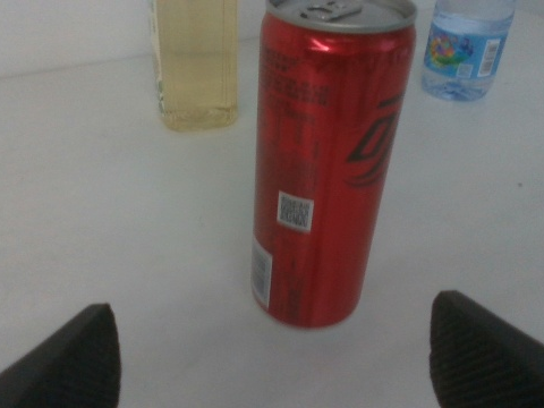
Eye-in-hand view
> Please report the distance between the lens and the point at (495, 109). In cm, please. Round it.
50 cm
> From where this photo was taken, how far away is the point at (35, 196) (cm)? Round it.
34 cm
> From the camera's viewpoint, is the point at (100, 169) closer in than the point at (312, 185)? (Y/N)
N
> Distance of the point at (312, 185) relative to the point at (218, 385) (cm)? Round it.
10 cm
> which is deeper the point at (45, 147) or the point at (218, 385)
The point at (45, 147)
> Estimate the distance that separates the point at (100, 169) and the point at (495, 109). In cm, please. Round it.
37 cm
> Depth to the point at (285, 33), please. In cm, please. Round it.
17 cm
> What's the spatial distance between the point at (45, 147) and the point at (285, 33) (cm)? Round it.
29 cm
